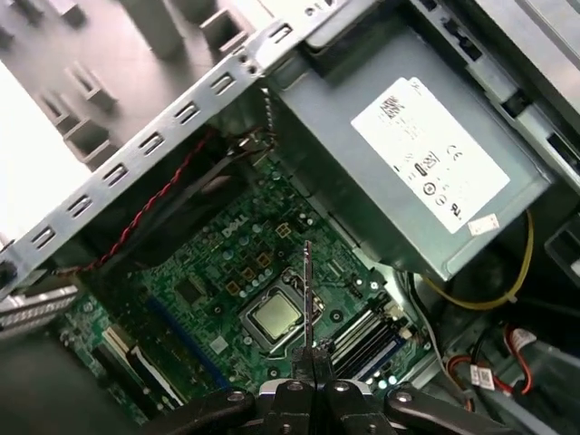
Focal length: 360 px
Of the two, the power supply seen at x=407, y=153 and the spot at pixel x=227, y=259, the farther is the spot at pixel x=227, y=259.
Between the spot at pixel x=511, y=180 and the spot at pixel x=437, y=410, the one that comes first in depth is the spot at pixel x=437, y=410.
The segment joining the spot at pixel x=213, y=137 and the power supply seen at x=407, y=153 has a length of 102 mm.
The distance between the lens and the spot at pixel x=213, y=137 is 190 mm.
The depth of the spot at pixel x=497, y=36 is 176 mm.
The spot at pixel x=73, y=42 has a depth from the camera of 337 mm.
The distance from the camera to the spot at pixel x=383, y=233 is 216 mm.
